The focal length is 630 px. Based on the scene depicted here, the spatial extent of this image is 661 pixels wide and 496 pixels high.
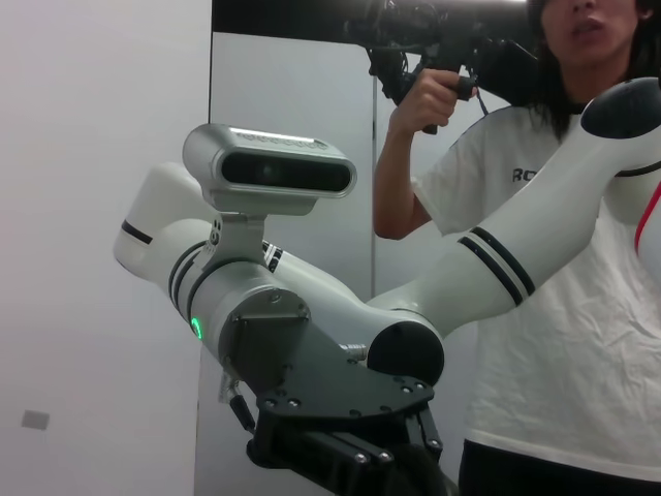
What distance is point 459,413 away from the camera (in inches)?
60.43

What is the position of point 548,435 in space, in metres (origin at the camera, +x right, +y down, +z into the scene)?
(0.356, 0.291, 1.003)

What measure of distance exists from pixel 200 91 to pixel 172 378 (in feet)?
1.322

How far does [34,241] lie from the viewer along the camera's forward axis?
2.599ft

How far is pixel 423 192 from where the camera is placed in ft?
3.564

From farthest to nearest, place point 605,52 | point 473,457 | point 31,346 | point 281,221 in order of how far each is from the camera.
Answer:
1. point 281,221
2. point 473,457
3. point 605,52
4. point 31,346

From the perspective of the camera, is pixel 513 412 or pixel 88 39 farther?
pixel 513 412

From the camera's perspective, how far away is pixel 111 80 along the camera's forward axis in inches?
33.47

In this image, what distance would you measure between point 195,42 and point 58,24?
18.0 cm

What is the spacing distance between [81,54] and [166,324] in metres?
0.376

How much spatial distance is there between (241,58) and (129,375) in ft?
3.036

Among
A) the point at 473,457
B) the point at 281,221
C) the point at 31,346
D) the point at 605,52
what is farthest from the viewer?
the point at 281,221

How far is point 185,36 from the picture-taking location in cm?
89.9

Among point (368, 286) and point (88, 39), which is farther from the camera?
point (368, 286)

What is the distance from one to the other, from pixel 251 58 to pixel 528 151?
759 millimetres

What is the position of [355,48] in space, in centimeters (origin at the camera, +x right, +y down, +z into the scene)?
(8.0, -50.6, 157.1)

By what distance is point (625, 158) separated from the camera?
0.472 meters

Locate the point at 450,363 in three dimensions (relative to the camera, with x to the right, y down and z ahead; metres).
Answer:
(0.310, 0.274, 1.539)

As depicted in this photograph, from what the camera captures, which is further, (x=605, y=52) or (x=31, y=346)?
(x=605, y=52)

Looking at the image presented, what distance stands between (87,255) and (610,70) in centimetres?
78.7

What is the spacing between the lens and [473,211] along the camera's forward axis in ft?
3.547

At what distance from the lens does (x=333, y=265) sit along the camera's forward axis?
149.6 cm

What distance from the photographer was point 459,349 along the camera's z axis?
60.90 inches
